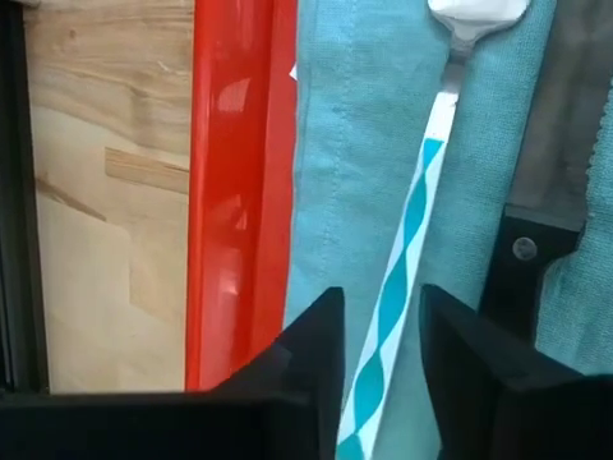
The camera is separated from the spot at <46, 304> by 316 millimeters.
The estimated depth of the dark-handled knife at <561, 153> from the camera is 102 millimeters.
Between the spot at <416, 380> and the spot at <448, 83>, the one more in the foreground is the spot at <448, 83>.
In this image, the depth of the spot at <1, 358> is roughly 333 millimeters.
